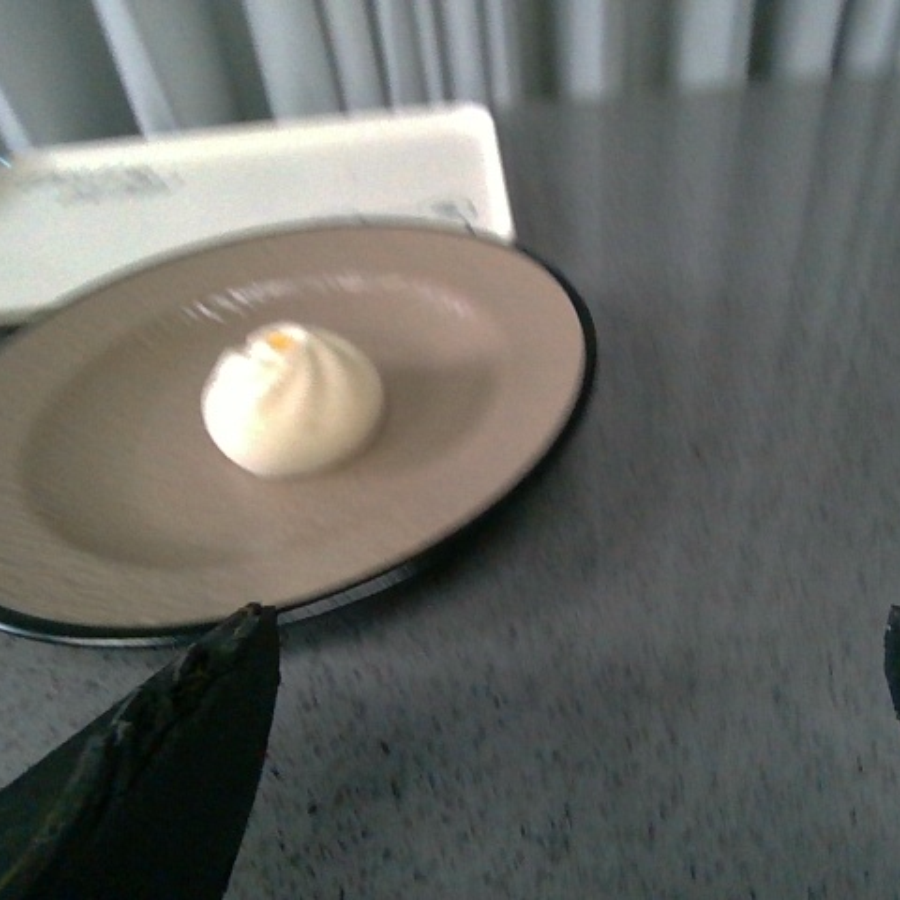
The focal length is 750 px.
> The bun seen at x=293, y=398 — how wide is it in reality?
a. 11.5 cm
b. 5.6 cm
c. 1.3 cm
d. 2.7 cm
b
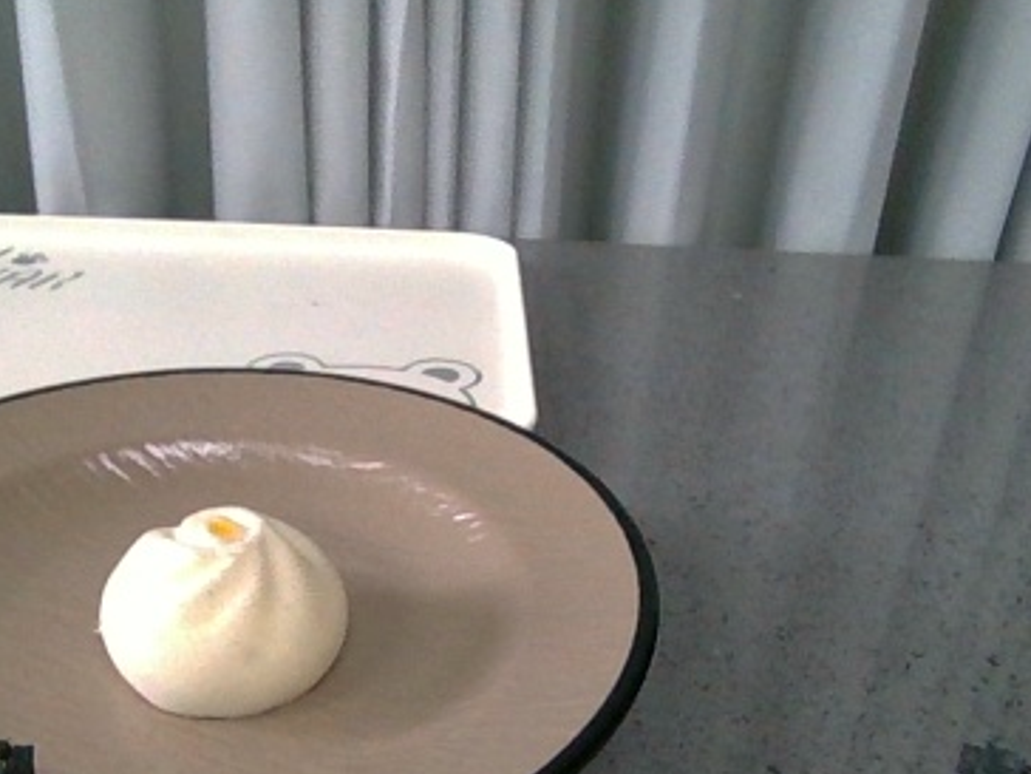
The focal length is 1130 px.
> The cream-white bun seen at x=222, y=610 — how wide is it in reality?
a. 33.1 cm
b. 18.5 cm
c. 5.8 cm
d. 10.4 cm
c
